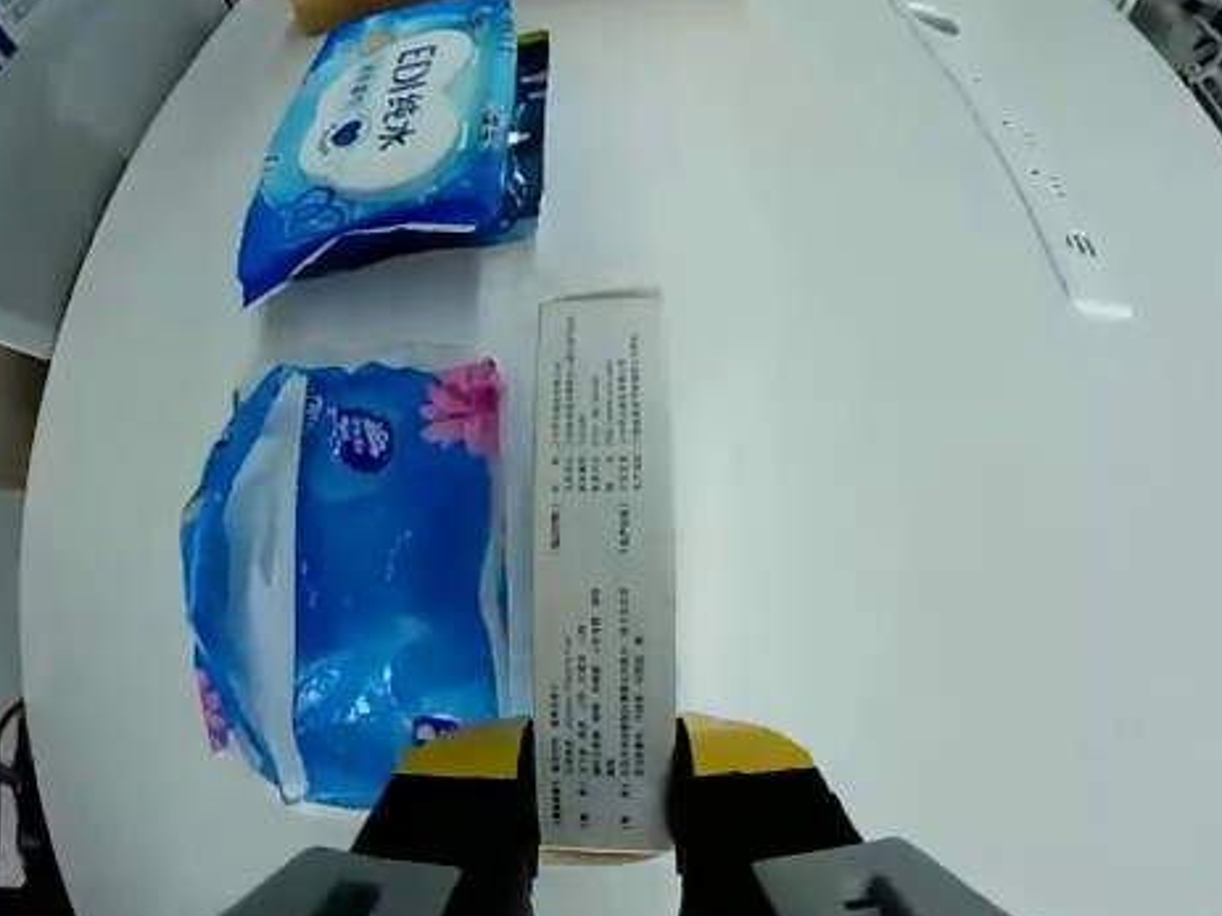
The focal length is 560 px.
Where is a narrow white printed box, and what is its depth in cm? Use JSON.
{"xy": [605, 669], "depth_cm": 9.9}
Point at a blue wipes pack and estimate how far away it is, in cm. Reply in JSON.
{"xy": [341, 537], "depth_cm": 11.7}
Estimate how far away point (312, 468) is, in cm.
12.1
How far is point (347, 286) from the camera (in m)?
0.20
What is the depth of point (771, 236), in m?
0.20
